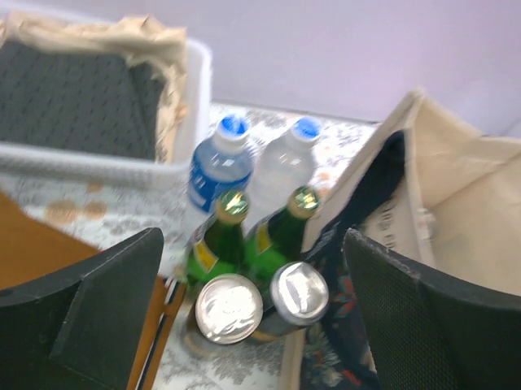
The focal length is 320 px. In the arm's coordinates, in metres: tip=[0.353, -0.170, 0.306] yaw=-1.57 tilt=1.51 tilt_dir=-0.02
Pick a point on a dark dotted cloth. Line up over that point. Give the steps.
Dark dotted cloth: at (66, 101)
Where the gripper would land: (207, 314)
Error right in the image ≈ -0.210 m
Error up in the image ≈ 0.288 m
Image right, in the arm's axes = (cos(yaw), sin(yaw)) = (cos(-1.57), sin(-1.57)) = (0.001, -1.000)
Image up, in the arm's axes = (-sin(yaw), cos(yaw)) = (1.000, 0.001)
Move = error right * image right + error up * image up = -0.210 * (0.001, -1.000) + 0.288 * (1.000, 0.001) = (0.288, 0.210) m
New position = tip + move = (0.353, -0.170) + (0.288, 0.210) = (0.641, 0.040) m
Length of the move = sqrt(0.288^2 + 0.210^2) = 0.356 m
Already lined up (within 0.02 m)? 0.356 >= 0.02, so no
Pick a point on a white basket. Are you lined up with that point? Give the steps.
White basket: at (136, 172)
Where the gripper would land: (207, 314)
Error right in the image ≈ -0.093 m
Error up in the image ≈ 0.181 m
Image right, in the arm's axes = (cos(yaw), sin(yaw)) = (cos(-1.57), sin(-1.57)) = (0.001, -1.000)
Image up, in the arm's axes = (-sin(yaw), cos(yaw)) = (1.000, 0.001)
Move = error right * image right + error up * image up = -0.093 * (0.001, -1.000) + 0.181 * (1.000, 0.001) = (0.181, 0.093) m
New position = tip + move = (0.353, -0.170) + (0.181, 0.093) = (0.534, -0.077) m
Length of the move = sqrt(0.181^2 + 0.093^2) = 0.203 m
Lined up (within 0.02 m)? 0.203 >= 0.02, so no
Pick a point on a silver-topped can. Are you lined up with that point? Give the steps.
Silver-topped can: at (295, 300)
Where the gripper would land: (207, 314)
Error right in the image ≈ 0.075 m
Error up in the image ≈ 0.017 m
Image right, in the arm's axes = (cos(yaw), sin(yaw)) = (cos(-1.57), sin(-1.57)) = (0.001, -1.000)
Image up, in the arm's axes = (-sin(yaw), cos(yaw)) = (1.000, 0.001)
Move = error right * image right + error up * image up = 0.075 * (0.001, -1.000) + 0.017 * (1.000, 0.001) = (0.017, -0.075) m
New position = tip + move = (0.353, -0.170) + (0.017, -0.075) = (0.370, -0.245) m
Length of the move = sqrt(0.017^2 + (-0.075)^2) = 0.077 m
Lined up (within 0.02 m)? 0.077 >= 0.02, so no
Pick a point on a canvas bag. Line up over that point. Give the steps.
Canvas bag: at (460, 171)
Where the gripper would land: (207, 314)
Error right in the image ≈ 0.234 m
Error up in the image ≈ 0.140 m
Image right, in the arm's axes = (cos(yaw), sin(yaw)) = (cos(-1.57), sin(-1.57)) = (0.001, -1.000)
Image up, in the arm's axes = (-sin(yaw), cos(yaw)) = (1.000, 0.001)
Move = error right * image right + error up * image up = 0.234 * (0.001, -1.000) + 0.140 * (1.000, 0.001) = (0.140, -0.234) m
New position = tip + move = (0.353, -0.170) + (0.140, -0.234) = (0.493, -0.404) m
Length of the move = sqrt(0.140^2 + (-0.234)^2) = 0.273 m
Already lined up (within 0.02 m)? 0.273 >= 0.02, so no
